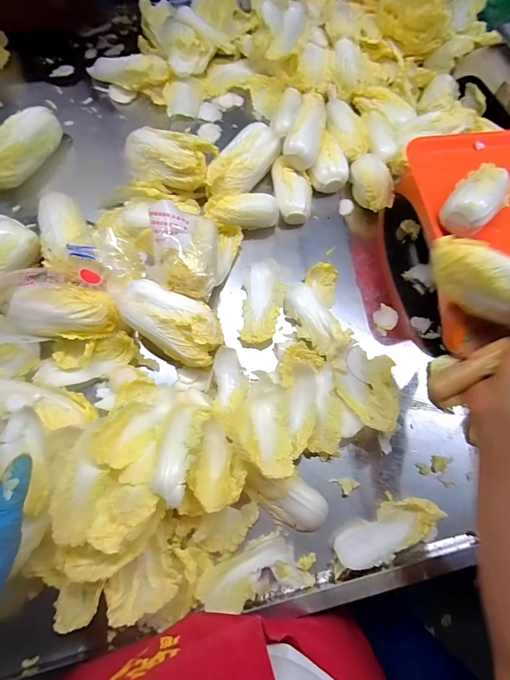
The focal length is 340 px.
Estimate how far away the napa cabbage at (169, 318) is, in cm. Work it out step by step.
Edge pixels: (118, 293), (219, 347)
Real size ≈ 14.8 cm
Apparent size = sqrt((219 - 118)^2 + (347 - 293)^2) = 115 px
Distance = focal length * real size / apparent size = 340 * 14.8 / 115 = 43.8 cm
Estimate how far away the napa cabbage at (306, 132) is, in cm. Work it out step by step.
Edge pixels: (322, 98), (293, 168)
Real size ≈ 11.9 cm
Apparent size = sqrt((322 - 293)^2 + (168 - 98)^2) = 76 px
Distance = focal length * real size / apparent size = 340 * 11.9 / 76 = 53.2 cm
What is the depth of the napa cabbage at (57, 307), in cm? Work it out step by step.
Edge pixels: (6, 310), (119, 314)
Real size ≈ 14.6 cm
Apparent size = sqrt((119 - 6)^2 + (314 - 310)^2) = 113 px
Distance = focal length * real size / apparent size = 340 * 14.6 / 113 = 43.9 cm
